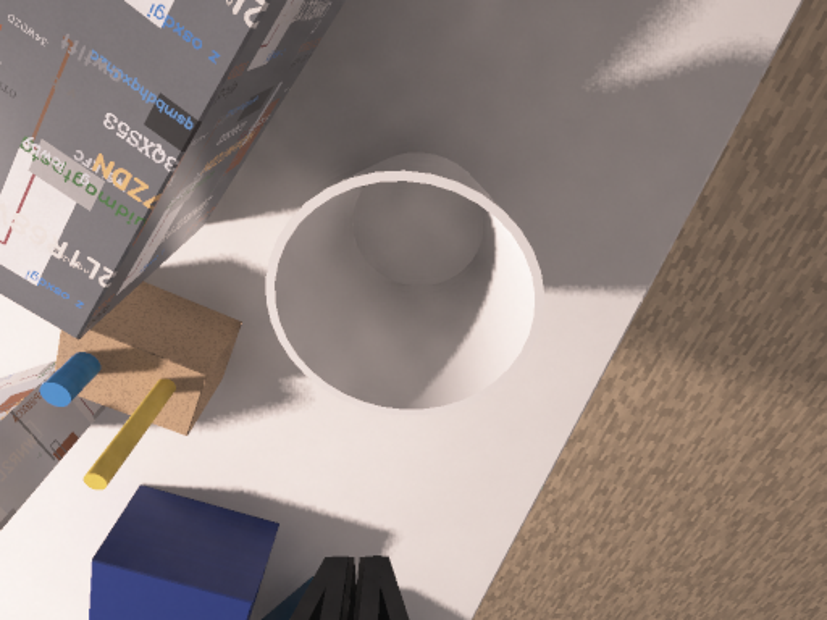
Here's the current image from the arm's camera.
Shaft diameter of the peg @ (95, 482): 0.8 centimeters
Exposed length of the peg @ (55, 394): 2.2 centimeters
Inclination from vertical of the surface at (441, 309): 11 degrees
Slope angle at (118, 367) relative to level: 0 degrees
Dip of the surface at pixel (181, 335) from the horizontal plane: 90 degrees
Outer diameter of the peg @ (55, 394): 1.2 centimeters
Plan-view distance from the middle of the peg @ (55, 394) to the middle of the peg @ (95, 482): 3.5 centimeters
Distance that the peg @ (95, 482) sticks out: 5.6 centimeters
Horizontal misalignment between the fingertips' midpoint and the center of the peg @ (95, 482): 12.5 centimeters
